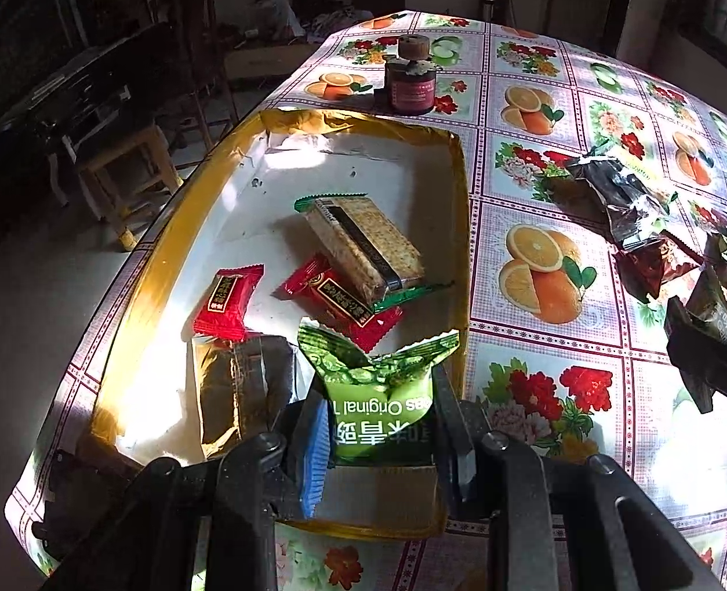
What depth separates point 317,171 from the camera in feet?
1.001

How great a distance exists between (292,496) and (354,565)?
123 mm

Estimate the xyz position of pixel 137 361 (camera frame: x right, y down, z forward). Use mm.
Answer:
(-138, 41, 183)

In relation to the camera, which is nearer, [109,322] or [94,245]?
[109,322]

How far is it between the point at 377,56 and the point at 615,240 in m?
0.429

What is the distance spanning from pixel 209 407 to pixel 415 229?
0.190 meters

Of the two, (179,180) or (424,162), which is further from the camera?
(179,180)

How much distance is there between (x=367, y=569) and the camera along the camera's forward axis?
0.478 ft

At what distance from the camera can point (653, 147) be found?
314 mm

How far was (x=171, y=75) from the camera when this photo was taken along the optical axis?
1214 mm

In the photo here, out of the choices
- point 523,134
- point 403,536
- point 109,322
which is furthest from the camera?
point 523,134

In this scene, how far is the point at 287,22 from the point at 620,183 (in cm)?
226.7

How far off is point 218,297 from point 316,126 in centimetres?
18.6

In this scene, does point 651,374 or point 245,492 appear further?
point 651,374

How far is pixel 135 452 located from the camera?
0.168m

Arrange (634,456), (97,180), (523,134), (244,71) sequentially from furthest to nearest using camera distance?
(244,71) → (97,180) → (523,134) → (634,456)

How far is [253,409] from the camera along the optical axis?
0.170 meters

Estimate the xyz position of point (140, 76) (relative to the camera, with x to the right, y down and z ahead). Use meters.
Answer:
(-1.107, -1.040, 1.233)

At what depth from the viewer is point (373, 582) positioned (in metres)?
0.141

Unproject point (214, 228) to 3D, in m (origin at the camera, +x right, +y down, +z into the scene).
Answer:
(-0.118, -0.052, 0.262)

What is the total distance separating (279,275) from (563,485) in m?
0.219

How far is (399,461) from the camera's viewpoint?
3.87 inches

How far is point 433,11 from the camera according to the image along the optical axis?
177.0 cm
